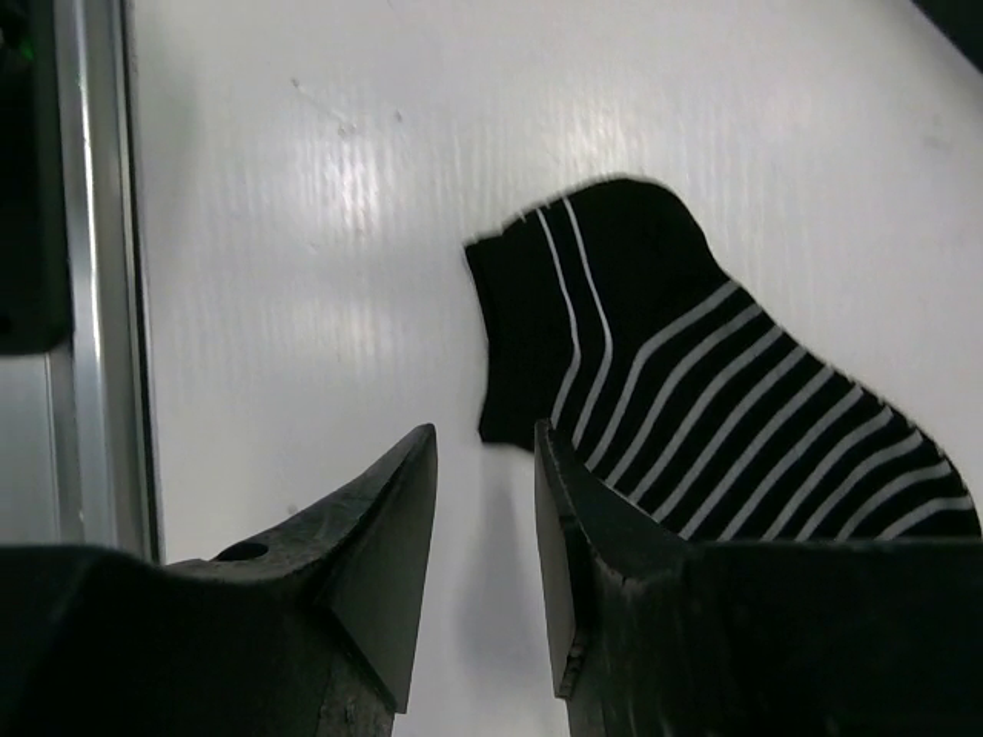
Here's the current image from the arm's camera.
In the left-right direction, the sock near [684, 398] is displaced from the claw by 64mm to the right.
The sock near [684, 398] sits 197mm from the camera.
